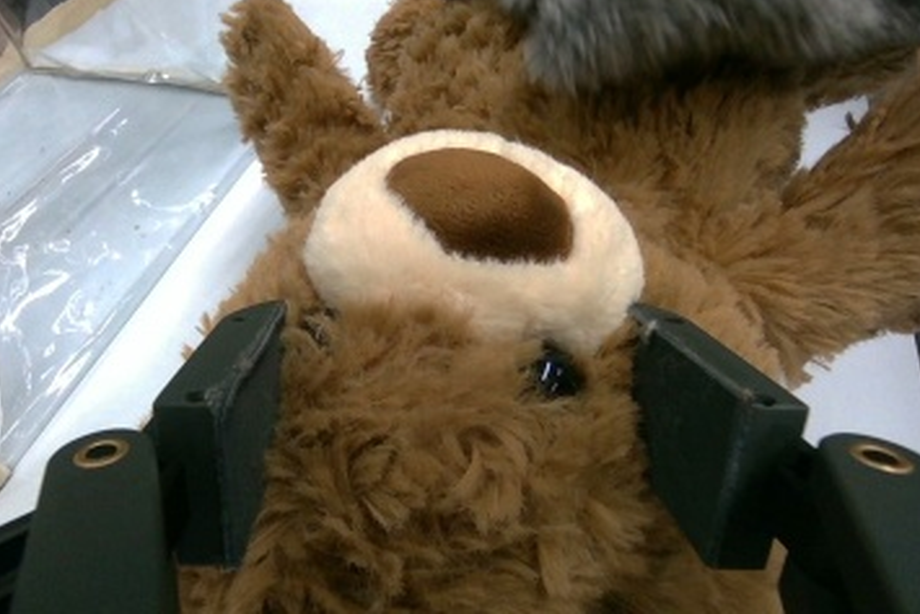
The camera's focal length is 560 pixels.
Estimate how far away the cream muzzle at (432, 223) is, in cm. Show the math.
True span ≈ 5.6 cm
Edge pixels: (321, 202), (637, 262)
Span in pixels = √((637 - 321)² + (262 - 202)²) = 322 px
Distance from the camera = focal length · true span / span in pixels = 560 · 5.6 / 322 = 9.7 cm
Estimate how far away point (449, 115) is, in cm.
15.6
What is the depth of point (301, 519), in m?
0.085
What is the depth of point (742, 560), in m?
0.073
